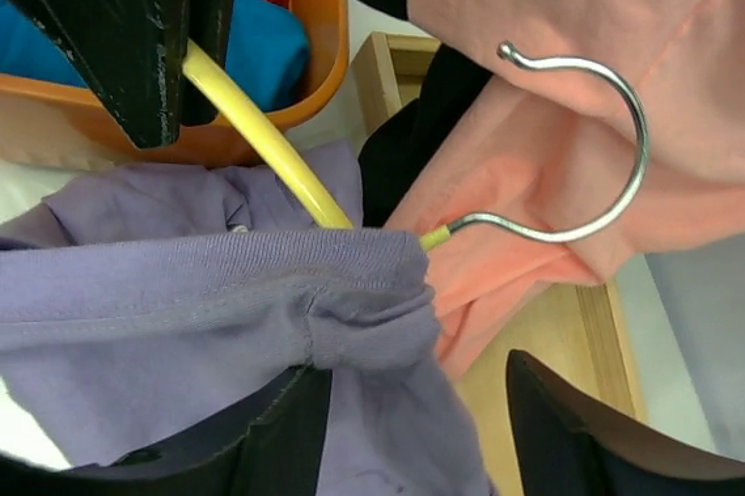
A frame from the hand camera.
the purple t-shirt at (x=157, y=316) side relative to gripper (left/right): left
